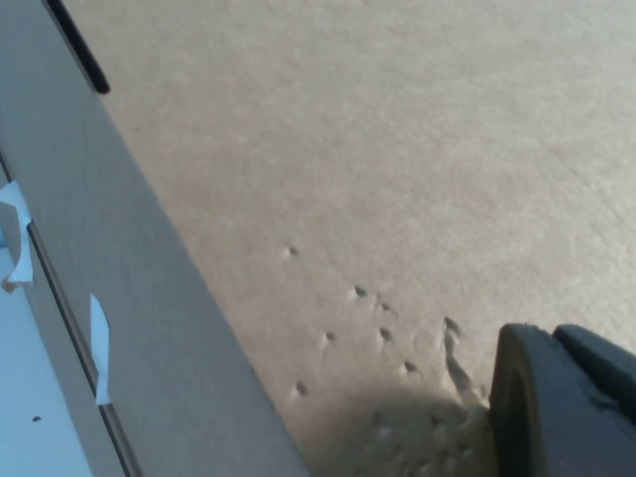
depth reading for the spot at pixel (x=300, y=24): 19.0 cm
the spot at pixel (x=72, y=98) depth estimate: 17.0 cm
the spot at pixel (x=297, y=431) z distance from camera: 10.7 cm
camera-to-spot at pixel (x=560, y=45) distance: 22.6 cm
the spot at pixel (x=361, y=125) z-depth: 16.6 cm
